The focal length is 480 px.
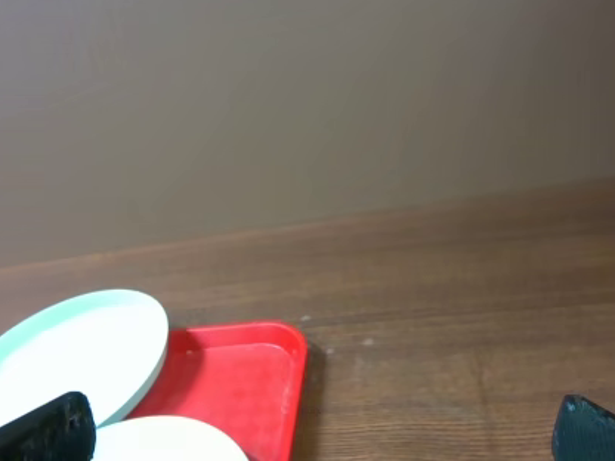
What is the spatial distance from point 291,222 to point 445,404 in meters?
0.350

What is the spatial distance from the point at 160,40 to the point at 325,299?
333 millimetres

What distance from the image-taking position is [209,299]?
0.498m

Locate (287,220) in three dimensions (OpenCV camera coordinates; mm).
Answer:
(-25, -12, 620)

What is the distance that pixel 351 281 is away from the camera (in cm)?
47.3

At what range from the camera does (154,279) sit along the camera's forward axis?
0.562 meters

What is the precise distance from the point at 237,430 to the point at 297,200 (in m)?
0.329

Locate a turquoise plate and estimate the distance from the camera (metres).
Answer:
[55, 364], 0.431 metres

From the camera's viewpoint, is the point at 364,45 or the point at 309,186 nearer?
the point at 364,45

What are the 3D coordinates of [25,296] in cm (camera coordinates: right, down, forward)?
(-34.6, 8.1, 59.7)

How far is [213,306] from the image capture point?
484 millimetres

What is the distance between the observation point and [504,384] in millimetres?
317

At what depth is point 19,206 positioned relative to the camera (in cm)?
64.8

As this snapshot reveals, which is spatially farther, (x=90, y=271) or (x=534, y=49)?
(x=90, y=271)

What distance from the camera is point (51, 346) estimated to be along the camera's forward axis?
44.8 centimetres

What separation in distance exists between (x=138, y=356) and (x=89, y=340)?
67 millimetres

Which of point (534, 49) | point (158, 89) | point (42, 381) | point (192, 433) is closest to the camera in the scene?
point (192, 433)

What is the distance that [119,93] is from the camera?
0.563 metres
